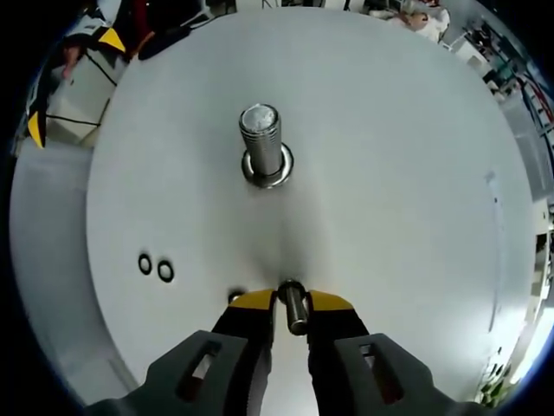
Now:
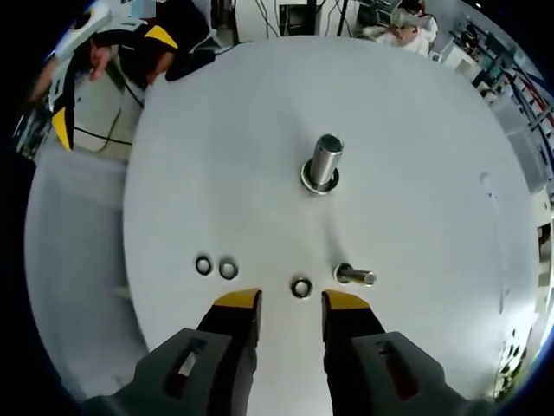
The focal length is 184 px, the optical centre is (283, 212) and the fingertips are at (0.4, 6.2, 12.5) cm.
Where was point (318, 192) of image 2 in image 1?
[265, 185]
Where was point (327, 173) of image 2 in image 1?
[270, 162]
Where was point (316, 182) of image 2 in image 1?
[262, 173]
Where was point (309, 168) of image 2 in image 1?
[251, 157]
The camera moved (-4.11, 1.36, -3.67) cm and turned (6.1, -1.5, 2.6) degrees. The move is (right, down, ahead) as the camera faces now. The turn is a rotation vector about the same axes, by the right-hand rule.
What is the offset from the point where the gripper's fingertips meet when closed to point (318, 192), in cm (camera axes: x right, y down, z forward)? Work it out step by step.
In image 1: (265, 185)
Lens distortion: small
Corrected for the turn = (265, 185) rotated by (-6.1, 1.5, -2.6) degrees = (269, 206)
Parallax in x = 269 - 318 = -49 px
Pixels from centre = 269 - 283 = -14 px
Depth = (focal length * move right - pixels from centre * move ahead) / parallax = (184 * (-4.11) - (-14) * (-3.67)) / (-49) = (-756.24 - 51.38) / (-49) = -807.62 / (-49) = 16.5 cm
Right of the camera = (x - centre x) * depth / focal length = (318 - 283) * 16.5 / 184 = 3.1 cm
Down from the camera = (y - centre y) * depth / focal length = (192 - 212) * 16.5 / 184 = -1.8 cm
Offset = (right, down, depth) - fingertips = (3.1, -1.8, 16.5) - (0.4, 6.2, 12.5) = (2.7, -8.0, 4.0) cm
Between the fingers? no
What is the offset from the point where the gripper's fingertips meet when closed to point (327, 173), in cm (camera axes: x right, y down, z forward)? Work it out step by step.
In image 1: (270, 162)
Lens distortion: small
Corrected for the turn = (270, 162) rotated by (-6.1, 1.5, -2.6) degrees = (273, 183)
Parallax in x = 273 - 327 = -54 px
Pixels from centre = 273 - 283 = -10 px
Depth = (focal length * move right - pixels from centre * move ahead) / parallax = (184 * (-4.11) - (-10) * (-3.67)) / (-54) = (-756.24 - 36.7) / (-54) = -792.94 / (-54) = 14.7 cm
Right of the camera ~ 3.7 cm
Down from the camera ~ -3.2 cm
Offset = (right, down, depth) - fingertips = (3.7, -3.2, 14.7) - (0.4, 6.2, 12.5) = (3.3, -9.4, 2.2) cm
Between the fingers? no
